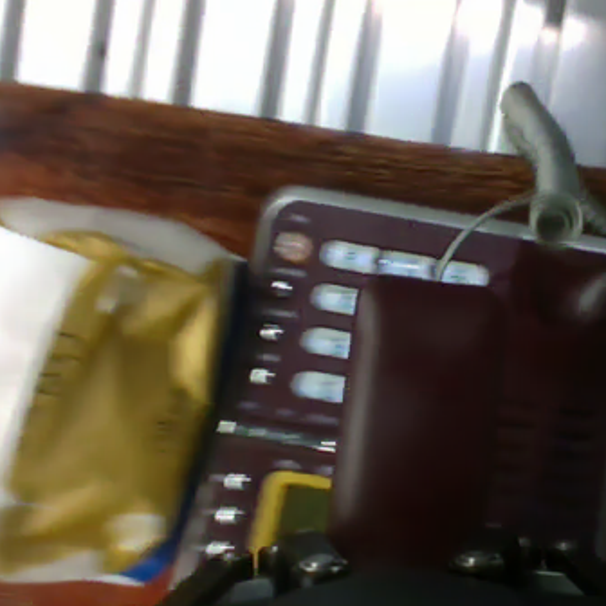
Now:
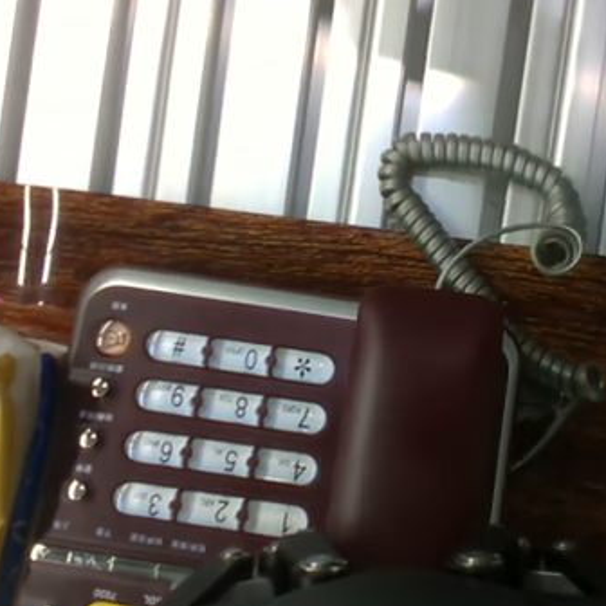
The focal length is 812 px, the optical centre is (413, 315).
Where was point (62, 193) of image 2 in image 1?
[235, 118]
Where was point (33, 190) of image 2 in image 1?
[211, 115]
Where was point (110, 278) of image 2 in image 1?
[287, 194]
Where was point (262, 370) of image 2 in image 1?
[422, 278]
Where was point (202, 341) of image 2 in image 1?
[372, 251]
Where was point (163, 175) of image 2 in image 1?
[323, 99]
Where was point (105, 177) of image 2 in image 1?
[270, 100]
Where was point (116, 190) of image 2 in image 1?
[280, 113]
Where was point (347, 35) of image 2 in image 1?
out of view
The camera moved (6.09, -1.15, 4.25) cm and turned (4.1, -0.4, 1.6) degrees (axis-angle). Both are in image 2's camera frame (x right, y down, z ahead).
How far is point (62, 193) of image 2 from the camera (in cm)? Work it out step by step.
In image 1: (235, 118)
Lens distortion: small
Corrected for the turn = (235, 118) rotated by (-4.1, 0.4, -1.6) degrees = (239, 184)
Disparity in x = 239 − 62 = 177 px
Pixels from centre = 239 − 413 = -174 px
Depth = (focal length × move right − pixels from centre × move ahead) / disparity = (812 × 6.09 − (-174) × 4.25) / 177 = (4945.08 − (-739.5)) / 177 = 5684.58 / 177 = 32.1 cm
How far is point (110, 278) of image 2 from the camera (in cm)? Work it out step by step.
In image 1: (287, 194)
Lens distortion: small
Corrected for the turn = (287, 194) rotated by (-4.1, 0.4, -1.6) degrees = (291, 256)
Disparity in x = 291 − 110 = 181 px
Pixels from centre = 291 − 413 = -122 px
Depth = (focal length × move right − pixels from centre × move ahead) / disparity = (812 × 6.09 − (-122) × 4.25) / 181 = (4945.08 − (-518.5)) / 181 = 5463.58 / 181 = 30.2 cm
